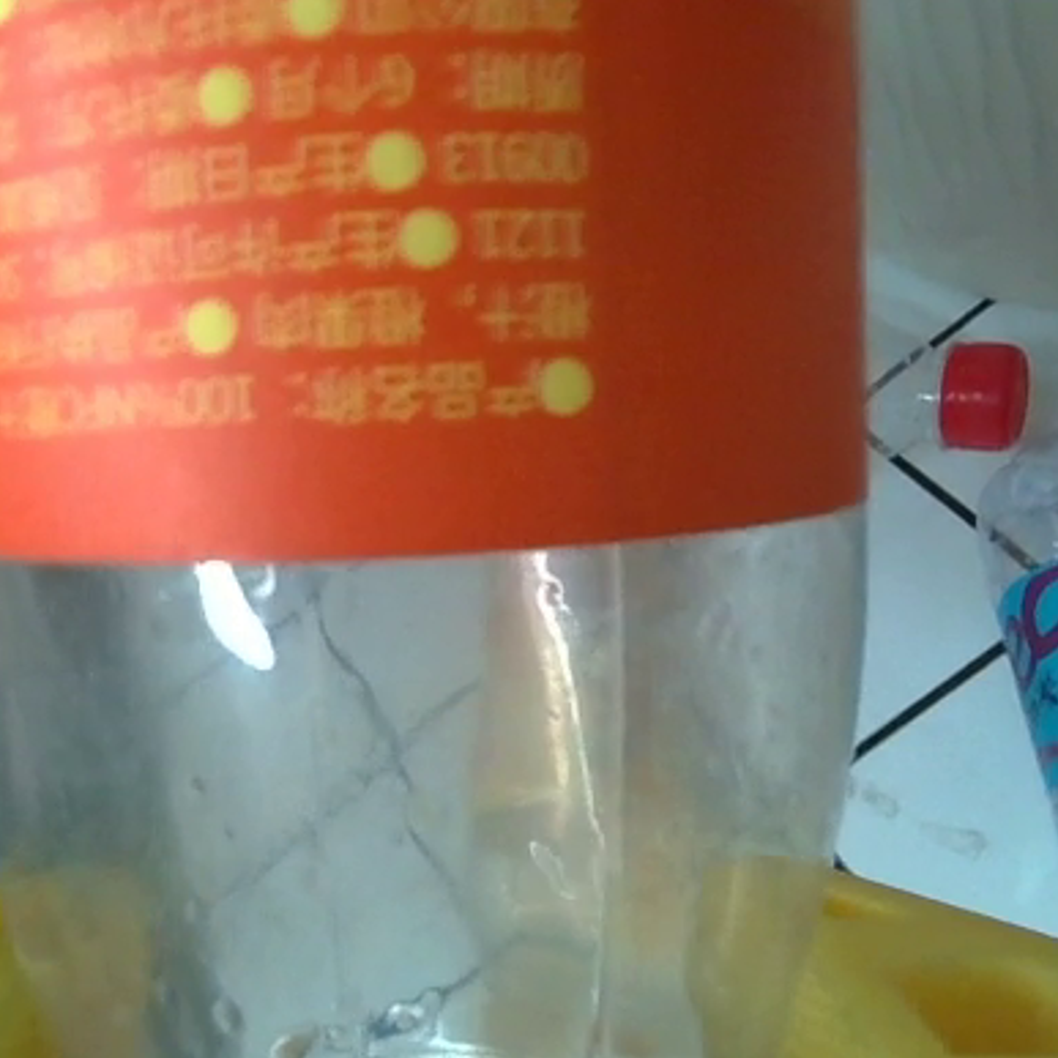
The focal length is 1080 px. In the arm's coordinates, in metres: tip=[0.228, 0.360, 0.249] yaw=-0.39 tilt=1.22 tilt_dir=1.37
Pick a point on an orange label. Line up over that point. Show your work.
Orange label: pixel (375, 203)
Going straight down, the gripper lands at: (419, 915)
Gap right in the picture ~ 0.029 m (as if seen from straight overhead; perspective puts the point's pixel left of the landing spot)
Gap up in the picture ~ 0.010 m
Picture right, in the arm's axes = (cos(yaw), sin(yaw)) = (cos(-0.39), sin(-0.39)) = (0.925, -0.380)
Picture up, in the arm's axes = (-sin(yaw), cos(yaw)) = (0.380, 0.925)
Move = gap right * picture right + gap up * picture up = 0.029 * (0.925, -0.380) + 0.010 * (0.380, 0.925) = (0.031, -0.002) m
Goal = tip + move = (0.228, 0.360) + (0.031, -0.002) = (0.259, 0.358) m
Length of the move = sqrt(0.031**2 + (-0.002)**2) = 0.031 m
Lined up before the move (within 0.02 m)? 0.031 >= 0.02, so no
